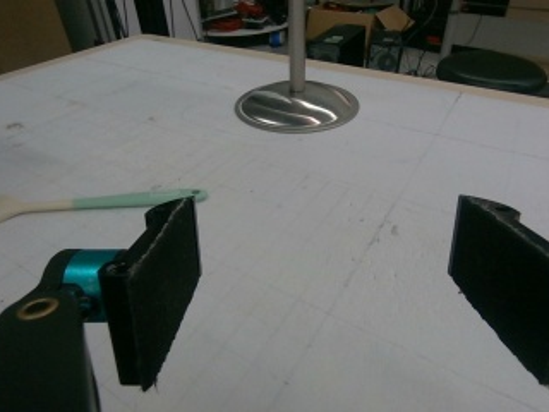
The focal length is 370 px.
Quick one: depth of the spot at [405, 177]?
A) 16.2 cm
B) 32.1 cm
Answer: B
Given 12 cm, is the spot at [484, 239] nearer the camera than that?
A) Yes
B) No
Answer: A
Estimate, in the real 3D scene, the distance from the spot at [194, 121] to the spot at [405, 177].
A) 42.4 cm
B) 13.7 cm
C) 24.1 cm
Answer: C
